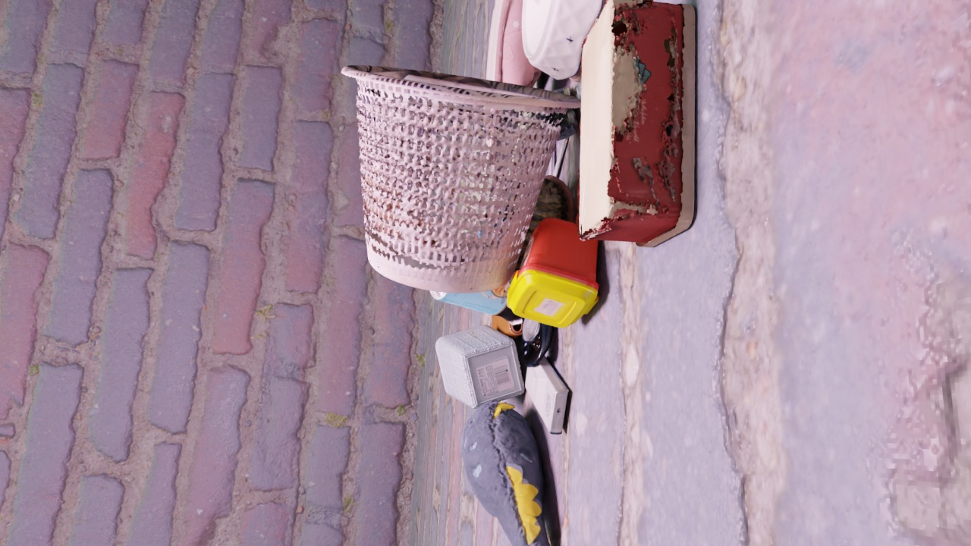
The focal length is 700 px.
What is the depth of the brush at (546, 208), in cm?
76.6
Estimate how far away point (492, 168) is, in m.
1.001
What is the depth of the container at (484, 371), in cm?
95.4
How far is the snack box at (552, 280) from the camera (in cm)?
67.1
